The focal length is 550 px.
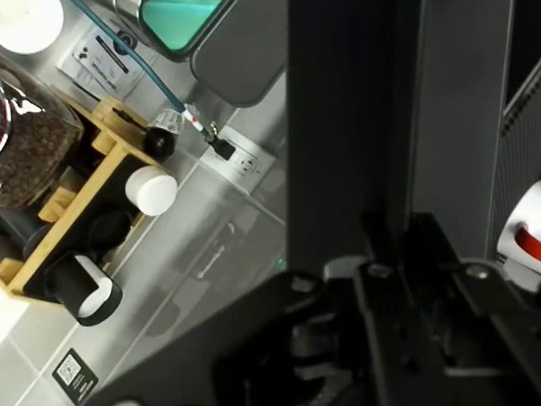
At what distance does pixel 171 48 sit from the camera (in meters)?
0.727

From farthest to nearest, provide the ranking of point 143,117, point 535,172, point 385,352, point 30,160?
point 143,117 → point 30,160 → point 535,172 → point 385,352

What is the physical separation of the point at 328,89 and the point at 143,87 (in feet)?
2.669

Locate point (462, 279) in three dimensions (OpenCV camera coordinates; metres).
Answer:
(0.044, 0.017, 0.123)

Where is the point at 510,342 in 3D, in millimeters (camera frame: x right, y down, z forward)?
(41, 24, 93)

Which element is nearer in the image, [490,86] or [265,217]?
[490,86]

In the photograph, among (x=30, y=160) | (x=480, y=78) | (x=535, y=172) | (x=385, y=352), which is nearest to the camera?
(x=385, y=352)

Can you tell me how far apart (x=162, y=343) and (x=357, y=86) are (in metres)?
0.709

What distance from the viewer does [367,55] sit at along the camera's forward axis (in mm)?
165

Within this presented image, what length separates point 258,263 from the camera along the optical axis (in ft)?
2.570

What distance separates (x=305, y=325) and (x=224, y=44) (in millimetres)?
661

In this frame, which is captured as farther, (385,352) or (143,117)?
(143,117)

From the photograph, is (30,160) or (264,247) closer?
(30,160)

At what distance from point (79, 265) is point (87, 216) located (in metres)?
0.067

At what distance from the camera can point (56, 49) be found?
32.35 inches

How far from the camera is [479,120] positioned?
0.715 feet

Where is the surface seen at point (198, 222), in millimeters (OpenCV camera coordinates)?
(-108, 30, 835)

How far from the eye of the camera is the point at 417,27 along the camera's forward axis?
14.8cm

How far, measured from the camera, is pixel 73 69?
849 millimetres

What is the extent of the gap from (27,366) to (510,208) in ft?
2.492

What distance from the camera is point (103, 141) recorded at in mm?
773

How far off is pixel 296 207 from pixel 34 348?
2.704ft

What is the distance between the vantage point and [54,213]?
0.764 m
